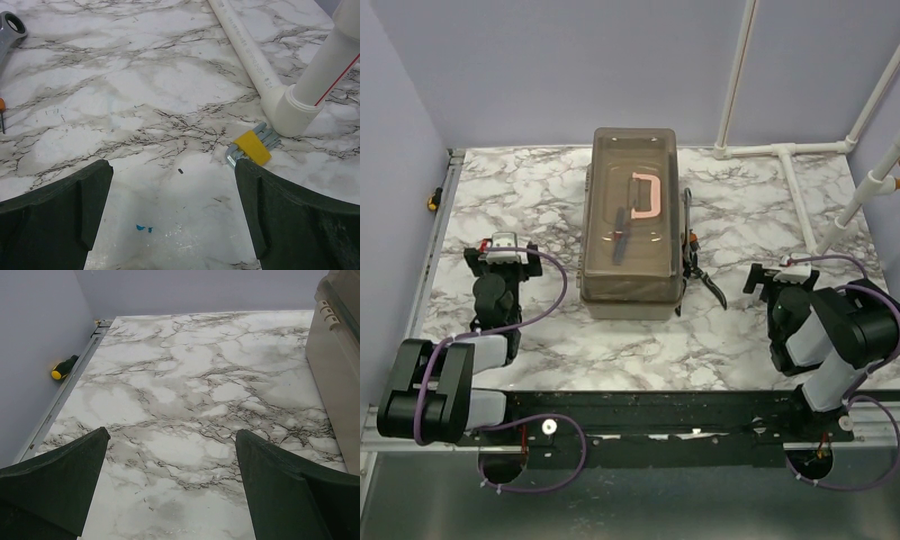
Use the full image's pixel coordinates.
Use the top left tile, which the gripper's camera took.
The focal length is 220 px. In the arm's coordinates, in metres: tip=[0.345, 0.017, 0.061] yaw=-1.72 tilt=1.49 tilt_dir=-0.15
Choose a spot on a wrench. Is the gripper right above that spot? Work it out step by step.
Wrench: pixel (10, 29)
Going straight down, the gripper lands at: (173, 192)
Offset right in the picture ≈ -0.210 m
Offset up in the picture ≈ 0.204 m
Picture right, in the arm's axes = (cos(yaw), sin(yaw)) = (cos(-1.72), sin(-1.72)) = (-0.149, -0.989)
Picture up, in the arm's axes = (-sin(yaw), cos(yaw)) = (0.989, -0.149)
Move = offset right * picture right + offset up * picture up = -0.210 * (-0.149, -0.989) + 0.204 * (0.989, -0.149) = (0.233, 0.177) m
New position = tip + move = (0.345, 0.017) + (0.233, 0.177) = (0.578, 0.194) m
Length of the move = sqrt(0.233^2 + 0.177^2) = 0.293 m
Lined up (within 0.02 m)? 0.293 >= 0.02, so no
